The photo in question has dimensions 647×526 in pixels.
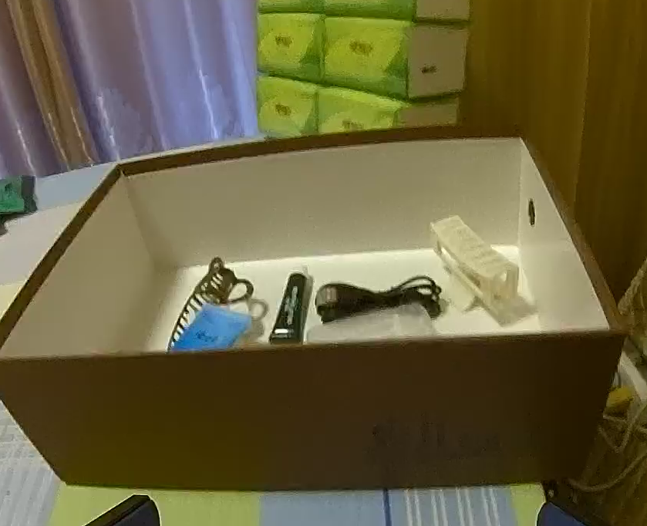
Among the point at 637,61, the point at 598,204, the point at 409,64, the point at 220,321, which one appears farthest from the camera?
the point at 598,204

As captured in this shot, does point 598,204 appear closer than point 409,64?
No

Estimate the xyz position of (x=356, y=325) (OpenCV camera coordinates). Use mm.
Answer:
(23, 43, 396)

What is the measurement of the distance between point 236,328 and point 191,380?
0.459 feet

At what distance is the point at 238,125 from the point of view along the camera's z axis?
164.2 cm

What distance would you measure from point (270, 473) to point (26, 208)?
60.0cm

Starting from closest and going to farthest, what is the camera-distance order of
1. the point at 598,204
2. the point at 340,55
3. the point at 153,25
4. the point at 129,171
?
the point at 129,171
the point at 340,55
the point at 598,204
the point at 153,25

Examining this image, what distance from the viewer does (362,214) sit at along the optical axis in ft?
1.604

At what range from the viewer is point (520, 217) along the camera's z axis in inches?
18.23

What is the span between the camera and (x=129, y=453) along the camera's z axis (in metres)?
0.302

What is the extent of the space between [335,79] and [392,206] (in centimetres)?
22.2

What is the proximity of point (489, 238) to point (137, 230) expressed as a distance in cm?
31.0

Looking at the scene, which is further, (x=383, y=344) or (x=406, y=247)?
(x=406, y=247)

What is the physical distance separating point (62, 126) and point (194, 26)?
0.485 metres

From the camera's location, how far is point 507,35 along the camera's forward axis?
71.4 centimetres

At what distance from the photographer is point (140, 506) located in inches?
4.33

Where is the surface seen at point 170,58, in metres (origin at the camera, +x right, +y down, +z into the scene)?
(-0.432, -0.594, 1.540)

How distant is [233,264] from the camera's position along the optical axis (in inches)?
20.63

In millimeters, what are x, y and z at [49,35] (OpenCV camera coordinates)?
(-743, -652, 1382)

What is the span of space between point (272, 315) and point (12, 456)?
0.235 meters

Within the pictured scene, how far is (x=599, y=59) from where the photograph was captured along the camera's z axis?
0.730m

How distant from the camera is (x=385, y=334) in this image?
388mm

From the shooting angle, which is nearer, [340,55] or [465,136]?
[465,136]
